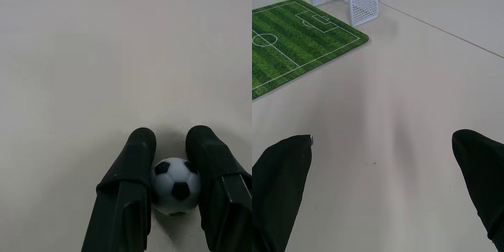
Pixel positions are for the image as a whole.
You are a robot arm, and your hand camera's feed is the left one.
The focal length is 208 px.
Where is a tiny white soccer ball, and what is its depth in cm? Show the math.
Pixel: (176, 184)
Endpoints: (175, 158), (175, 215)
Size in pixels = 215 − 158 = 57 px
True size ≈ 2.1 cm
Distance from the camera = focal length × true size ÷ size in pixels = 208 × 2.1 ÷ 57 = 7.7 cm
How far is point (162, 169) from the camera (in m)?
0.077
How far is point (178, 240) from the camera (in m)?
0.083
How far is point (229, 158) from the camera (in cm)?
6.7
